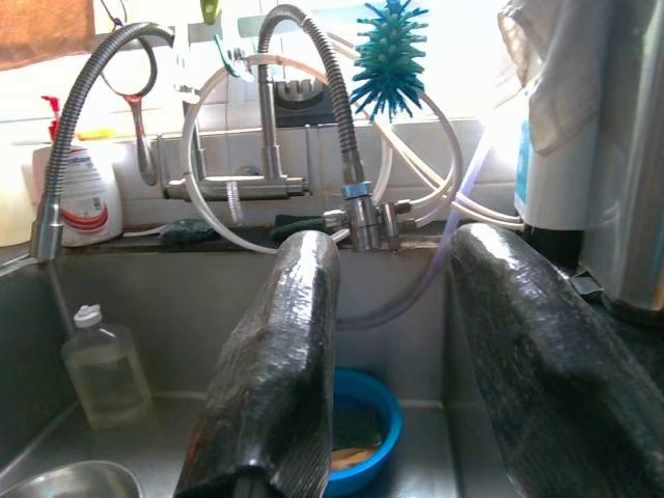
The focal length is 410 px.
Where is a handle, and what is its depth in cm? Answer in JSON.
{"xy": [143, 149], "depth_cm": 56.0}
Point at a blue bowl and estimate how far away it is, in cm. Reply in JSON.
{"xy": [354, 384], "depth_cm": 50.9}
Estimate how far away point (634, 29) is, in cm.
27.3
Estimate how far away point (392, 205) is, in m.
0.331
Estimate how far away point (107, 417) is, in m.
0.549
